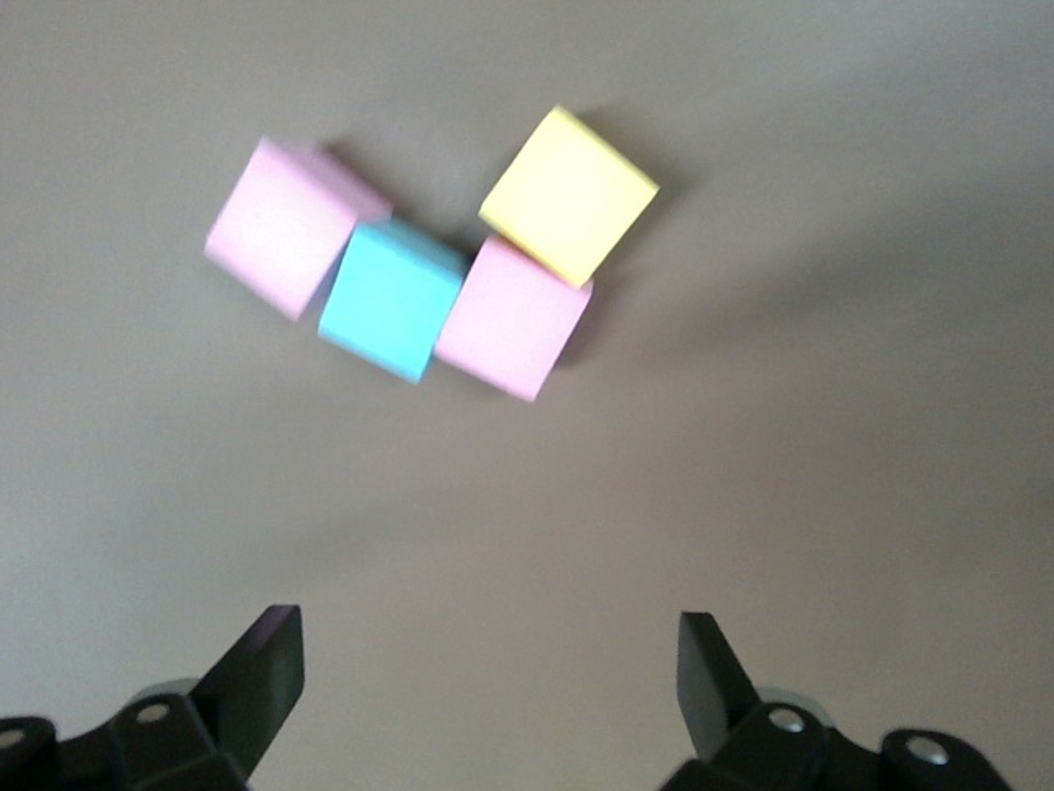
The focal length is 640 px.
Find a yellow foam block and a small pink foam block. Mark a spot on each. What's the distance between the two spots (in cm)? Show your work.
Yellow foam block: at (568, 196), depth ≈ 30.2 cm
Small pink foam block: at (293, 206), depth ≈ 31.7 cm
Difference across the image ≈ 13.6 cm
Depth difference = 31.7 − 30.2 = 1.5 cm
Distance = √(difference across the image² + depth difference²) = √(13.6² + 1.5²) = 13.7 cm
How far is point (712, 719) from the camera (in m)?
0.12
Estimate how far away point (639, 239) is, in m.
0.36
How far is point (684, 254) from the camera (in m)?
0.36
